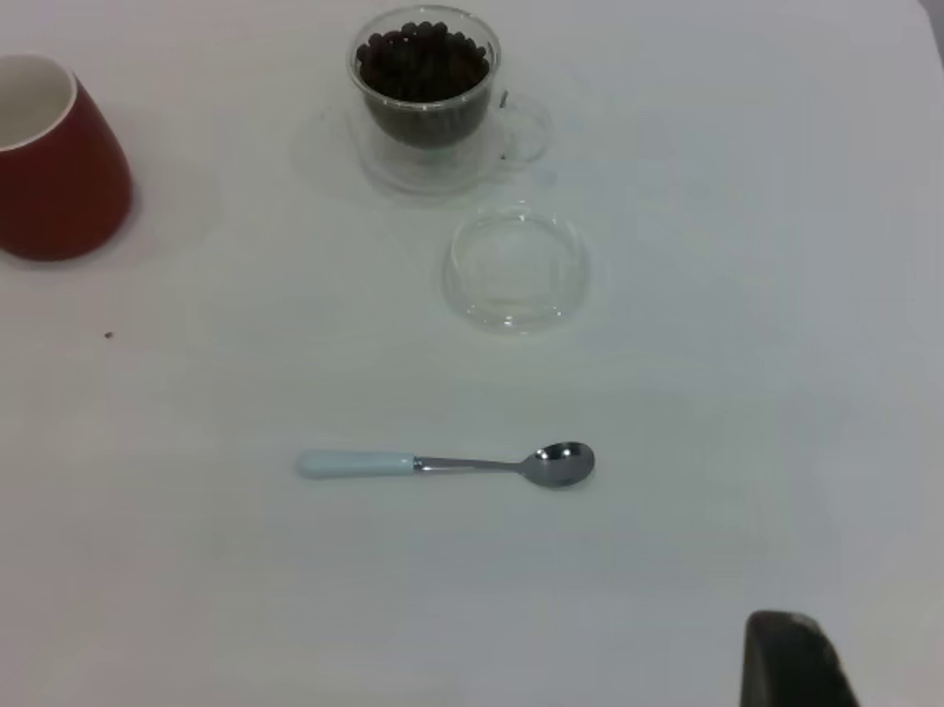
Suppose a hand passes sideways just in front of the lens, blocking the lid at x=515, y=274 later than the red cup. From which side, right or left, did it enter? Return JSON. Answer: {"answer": "left"}
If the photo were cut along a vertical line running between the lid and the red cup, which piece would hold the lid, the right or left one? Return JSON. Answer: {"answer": "right"}
